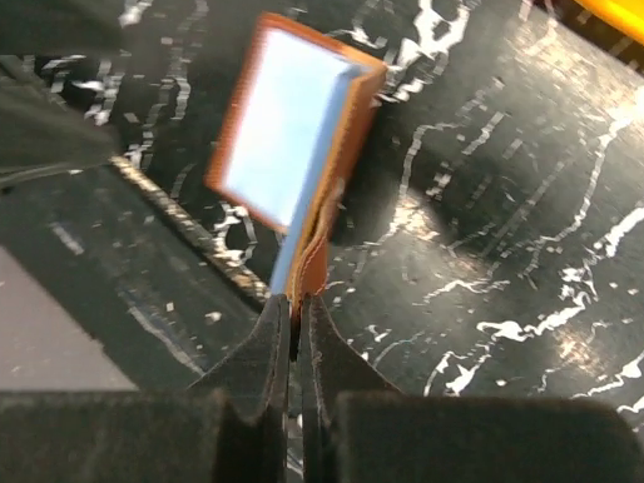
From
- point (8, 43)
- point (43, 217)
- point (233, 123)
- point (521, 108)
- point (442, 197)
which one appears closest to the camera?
point (8, 43)

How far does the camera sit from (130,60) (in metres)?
0.303

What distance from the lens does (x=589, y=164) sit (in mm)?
227

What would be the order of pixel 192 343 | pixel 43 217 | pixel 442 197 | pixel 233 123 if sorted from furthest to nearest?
1. pixel 43 217
2. pixel 192 343
3. pixel 233 123
4. pixel 442 197

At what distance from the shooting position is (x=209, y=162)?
0.297 meters

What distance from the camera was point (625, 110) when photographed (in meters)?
0.218

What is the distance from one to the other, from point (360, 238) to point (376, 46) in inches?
3.94

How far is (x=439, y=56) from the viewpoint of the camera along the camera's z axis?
0.240m

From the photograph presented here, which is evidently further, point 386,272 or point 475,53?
point 386,272

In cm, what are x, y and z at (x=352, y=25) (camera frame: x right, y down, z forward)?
(1.6, -11.1, 25.2)

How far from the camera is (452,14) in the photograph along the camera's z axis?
0.234 m

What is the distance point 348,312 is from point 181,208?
0.126m

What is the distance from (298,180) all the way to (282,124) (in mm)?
32

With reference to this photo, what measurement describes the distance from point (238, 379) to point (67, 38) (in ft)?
0.537

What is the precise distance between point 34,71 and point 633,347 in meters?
0.400

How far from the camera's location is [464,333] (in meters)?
0.264

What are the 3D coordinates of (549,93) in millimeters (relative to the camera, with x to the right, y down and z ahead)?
(104, -68, 227)

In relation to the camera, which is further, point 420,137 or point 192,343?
point 192,343

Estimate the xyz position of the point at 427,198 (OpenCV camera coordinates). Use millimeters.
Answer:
(54, -22, 256)

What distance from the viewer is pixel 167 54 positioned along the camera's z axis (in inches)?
11.54

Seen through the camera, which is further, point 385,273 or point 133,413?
point 385,273

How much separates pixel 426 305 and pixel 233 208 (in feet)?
0.416

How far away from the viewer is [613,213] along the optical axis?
22.8 cm
